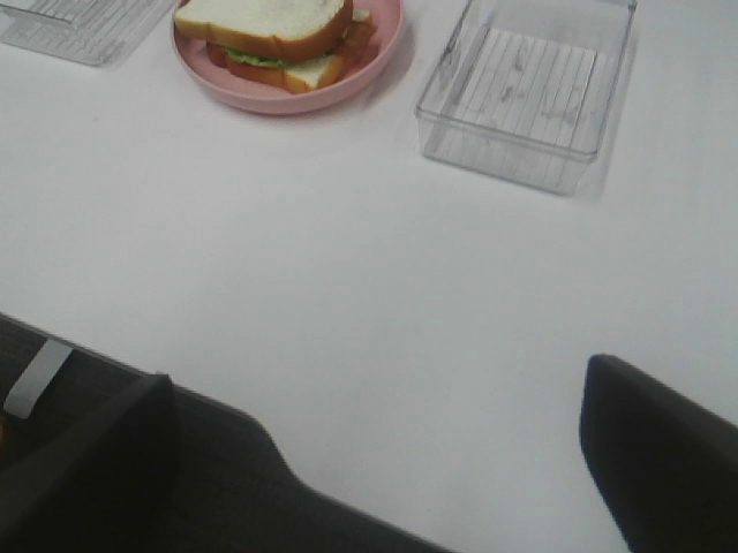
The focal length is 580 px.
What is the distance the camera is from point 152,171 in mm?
458

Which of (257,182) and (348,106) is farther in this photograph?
(348,106)

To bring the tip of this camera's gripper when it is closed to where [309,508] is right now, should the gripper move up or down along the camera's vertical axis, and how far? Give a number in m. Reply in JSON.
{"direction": "down", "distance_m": 0.110}

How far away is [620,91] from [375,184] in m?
0.229

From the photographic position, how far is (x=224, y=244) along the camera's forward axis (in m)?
0.418

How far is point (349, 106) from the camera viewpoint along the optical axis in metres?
0.490

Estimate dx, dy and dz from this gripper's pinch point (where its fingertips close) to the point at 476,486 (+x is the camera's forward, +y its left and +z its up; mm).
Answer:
(205, -60, -98)

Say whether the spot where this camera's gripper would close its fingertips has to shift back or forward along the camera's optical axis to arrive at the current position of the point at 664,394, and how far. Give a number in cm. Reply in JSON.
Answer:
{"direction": "back", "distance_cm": 2.0}

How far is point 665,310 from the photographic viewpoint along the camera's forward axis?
0.382 m

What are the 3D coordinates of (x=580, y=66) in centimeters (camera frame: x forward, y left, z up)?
(50.8, -18.5, 16.6)

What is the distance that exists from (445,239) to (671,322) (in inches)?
6.14

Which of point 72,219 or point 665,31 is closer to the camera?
point 72,219

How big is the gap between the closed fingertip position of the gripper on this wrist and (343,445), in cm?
23.4

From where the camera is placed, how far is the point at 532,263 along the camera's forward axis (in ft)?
1.324

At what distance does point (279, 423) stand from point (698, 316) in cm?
27.7

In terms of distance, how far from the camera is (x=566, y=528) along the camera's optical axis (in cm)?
31.3

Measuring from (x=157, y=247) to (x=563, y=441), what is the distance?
0.301 metres

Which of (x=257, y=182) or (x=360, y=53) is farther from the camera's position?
(x=360, y=53)

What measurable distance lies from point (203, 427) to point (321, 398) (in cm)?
7.2

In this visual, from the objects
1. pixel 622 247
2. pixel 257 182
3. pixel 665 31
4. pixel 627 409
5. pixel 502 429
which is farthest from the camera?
pixel 665 31

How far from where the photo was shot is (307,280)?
15.77 inches

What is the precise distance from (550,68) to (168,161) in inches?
13.15

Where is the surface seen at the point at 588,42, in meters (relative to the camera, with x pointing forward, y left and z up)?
(0.522, -0.197, 0.192)

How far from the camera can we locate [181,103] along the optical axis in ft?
1.628

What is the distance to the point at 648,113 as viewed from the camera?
0.477 metres

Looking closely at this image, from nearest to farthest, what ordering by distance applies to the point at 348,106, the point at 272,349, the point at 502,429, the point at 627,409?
the point at 627,409 < the point at 502,429 < the point at 272,349 < the point at 348,106

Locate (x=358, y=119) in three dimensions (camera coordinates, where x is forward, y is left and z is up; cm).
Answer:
(48.3, 1.0, 11.5)
